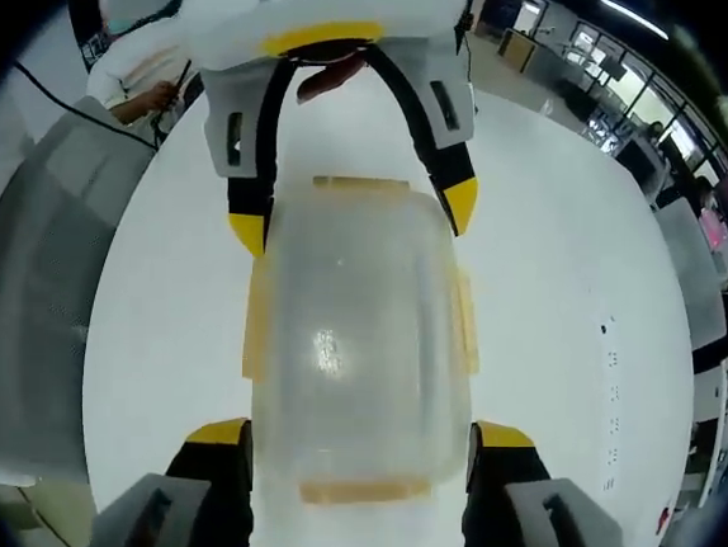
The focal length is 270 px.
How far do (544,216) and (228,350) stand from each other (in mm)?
379

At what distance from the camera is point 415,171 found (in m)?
0.279

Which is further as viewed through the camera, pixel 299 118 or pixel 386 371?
pixel 299 118

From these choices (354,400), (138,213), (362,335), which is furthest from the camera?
(138,213)

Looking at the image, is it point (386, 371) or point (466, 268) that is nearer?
point (386, 371)

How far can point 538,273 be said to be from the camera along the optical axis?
0.244 meters

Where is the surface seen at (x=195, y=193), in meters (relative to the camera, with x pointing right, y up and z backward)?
(-0.182, 0.091, -0.242)

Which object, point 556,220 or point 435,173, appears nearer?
point 435,173

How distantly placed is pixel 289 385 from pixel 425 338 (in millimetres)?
91

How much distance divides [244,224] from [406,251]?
11.4 centimetres

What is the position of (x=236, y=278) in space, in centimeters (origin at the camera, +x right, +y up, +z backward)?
(-10.7, -0.3, -20.7)

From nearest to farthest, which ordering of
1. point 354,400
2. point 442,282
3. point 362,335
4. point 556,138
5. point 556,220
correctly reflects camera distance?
point 354,400 < point 362,335 < point 442,282 < point 556,220 < point 556,138

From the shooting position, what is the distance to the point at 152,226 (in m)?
0.220

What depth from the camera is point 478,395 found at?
7.34 inches

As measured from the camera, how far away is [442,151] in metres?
0.114

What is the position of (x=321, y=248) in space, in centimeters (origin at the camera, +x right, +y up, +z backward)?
(-3.0, 1.8, -18.9)

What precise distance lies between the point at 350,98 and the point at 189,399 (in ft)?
1.389

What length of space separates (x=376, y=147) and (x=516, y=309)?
9.14 inches

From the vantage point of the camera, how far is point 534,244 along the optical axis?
260mm

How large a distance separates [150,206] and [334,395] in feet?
0.952

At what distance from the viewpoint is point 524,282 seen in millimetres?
236

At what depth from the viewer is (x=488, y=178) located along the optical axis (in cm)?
29.5

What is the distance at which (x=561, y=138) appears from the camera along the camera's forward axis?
41.5cm
